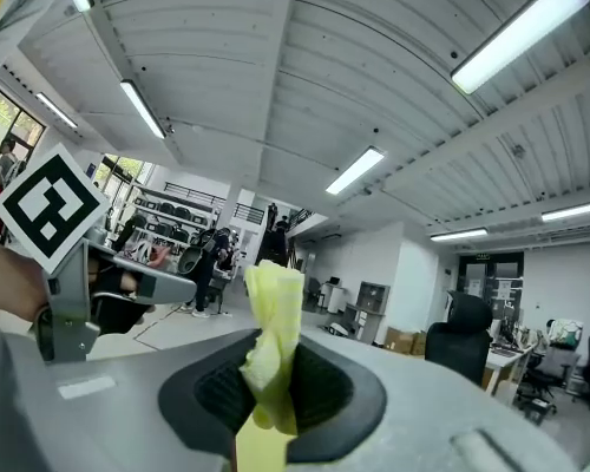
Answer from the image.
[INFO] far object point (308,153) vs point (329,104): point (308,153)
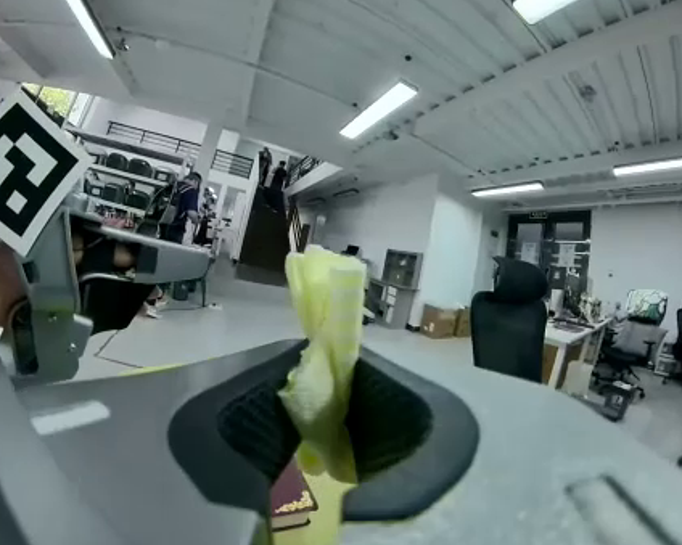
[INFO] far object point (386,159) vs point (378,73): point (386,159)
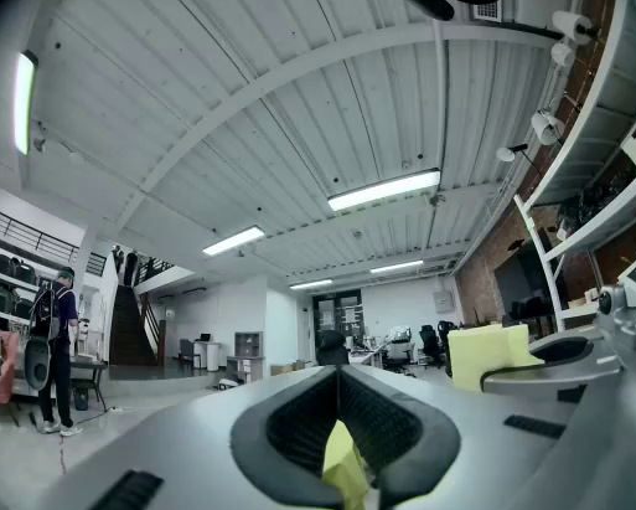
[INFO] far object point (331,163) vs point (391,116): point (331,163)
